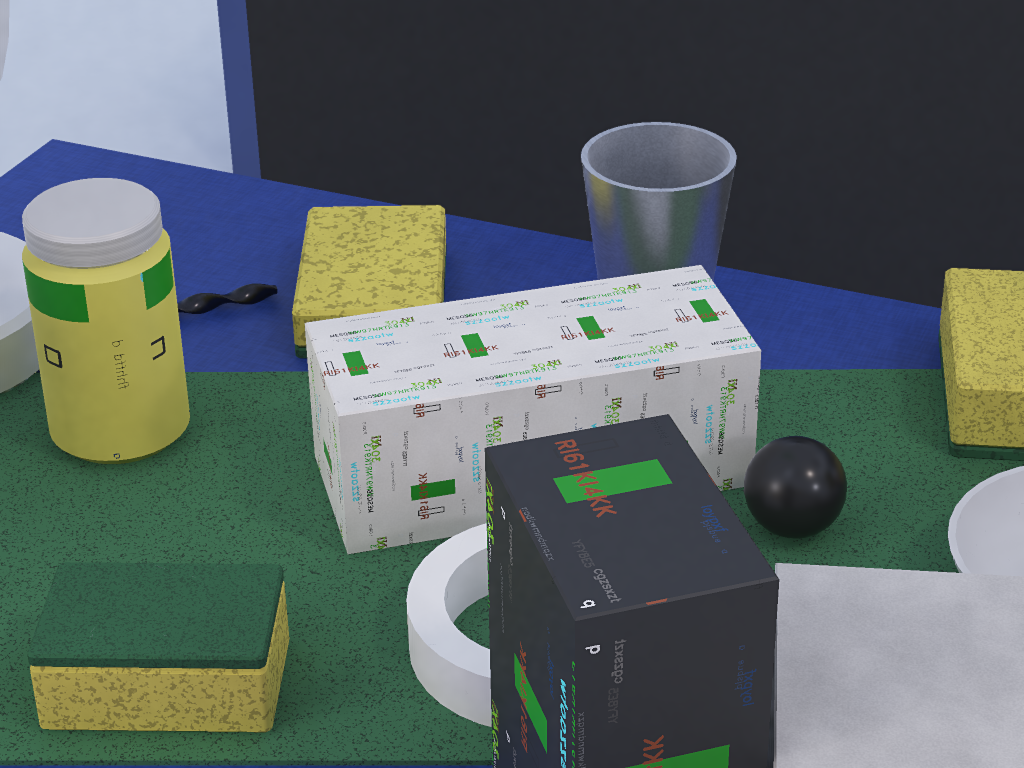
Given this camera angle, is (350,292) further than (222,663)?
Yes

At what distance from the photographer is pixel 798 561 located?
87.9cm

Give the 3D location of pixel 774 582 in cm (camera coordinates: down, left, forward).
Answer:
(5.9, -7.8, 62.9)

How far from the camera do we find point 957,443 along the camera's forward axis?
0.94m

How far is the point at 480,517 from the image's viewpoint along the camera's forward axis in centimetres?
89.4

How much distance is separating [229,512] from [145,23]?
2.84 metres

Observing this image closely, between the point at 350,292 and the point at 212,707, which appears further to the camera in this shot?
the point at 350,292

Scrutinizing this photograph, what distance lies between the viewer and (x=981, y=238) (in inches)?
51.33

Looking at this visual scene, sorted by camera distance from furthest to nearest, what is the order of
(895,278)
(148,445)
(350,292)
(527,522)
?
(895,278)
(350,292)
(148,445)
(527,522)

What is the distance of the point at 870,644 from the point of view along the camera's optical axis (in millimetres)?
716

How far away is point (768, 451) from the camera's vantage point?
87.7 cm

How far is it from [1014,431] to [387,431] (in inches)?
10.97

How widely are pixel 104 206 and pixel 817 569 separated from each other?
1.150 feet

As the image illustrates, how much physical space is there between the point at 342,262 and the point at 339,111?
420 mm

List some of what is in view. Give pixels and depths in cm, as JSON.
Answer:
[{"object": "box", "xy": [515, 383], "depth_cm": 86.6}, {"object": "sponge", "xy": [368, 263], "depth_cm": 104.7}]

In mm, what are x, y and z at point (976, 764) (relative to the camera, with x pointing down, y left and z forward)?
(119, -145, 666)

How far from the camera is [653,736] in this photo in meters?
0.65

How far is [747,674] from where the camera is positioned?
0.65 meters
